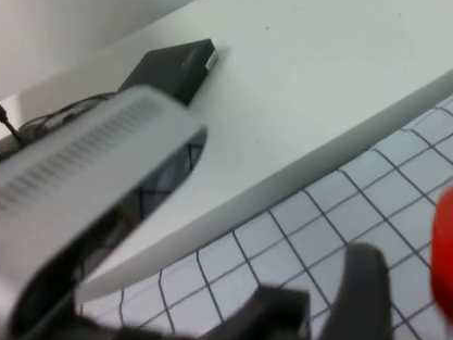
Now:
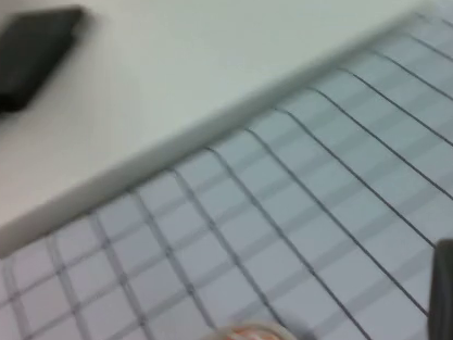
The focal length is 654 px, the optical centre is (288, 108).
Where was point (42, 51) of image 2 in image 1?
[179, 83]
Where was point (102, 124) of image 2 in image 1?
[236, 147]
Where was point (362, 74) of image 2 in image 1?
out of view
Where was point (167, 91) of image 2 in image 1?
[295, 115]
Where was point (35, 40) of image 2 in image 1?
[172, 74]
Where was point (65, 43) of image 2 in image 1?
[199, 75]
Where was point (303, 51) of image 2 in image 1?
[428, 70]
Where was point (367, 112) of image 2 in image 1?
out of view
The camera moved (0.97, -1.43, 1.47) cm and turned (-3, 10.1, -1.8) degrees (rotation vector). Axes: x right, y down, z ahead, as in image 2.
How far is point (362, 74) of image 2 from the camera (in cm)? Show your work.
Match in image 1: out of view, so can't triangulate
Depth by eye ≈ 64.0 cm
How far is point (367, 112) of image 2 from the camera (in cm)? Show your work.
Match in image 1: out of view, so can't triangulate
Depth by eye ≈ 59.6 cm
